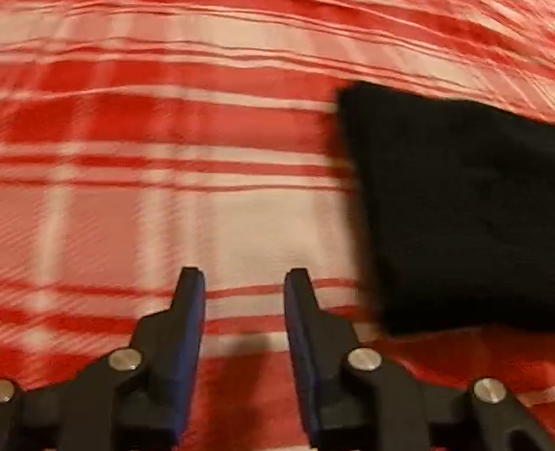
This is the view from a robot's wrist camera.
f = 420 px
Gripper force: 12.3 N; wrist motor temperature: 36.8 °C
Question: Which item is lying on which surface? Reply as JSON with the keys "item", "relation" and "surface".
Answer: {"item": "black cloth item", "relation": "on", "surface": "red and white plaid fabric"}

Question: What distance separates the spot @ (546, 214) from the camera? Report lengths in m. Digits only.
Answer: 0.166

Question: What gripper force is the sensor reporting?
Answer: The gripper force is 12.3 N.

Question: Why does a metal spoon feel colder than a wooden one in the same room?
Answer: Metal conducts heat away from your hand faster than wood does.

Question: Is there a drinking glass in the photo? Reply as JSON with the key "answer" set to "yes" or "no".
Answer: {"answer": "no"}

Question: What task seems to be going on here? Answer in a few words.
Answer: Handling or folding fabric

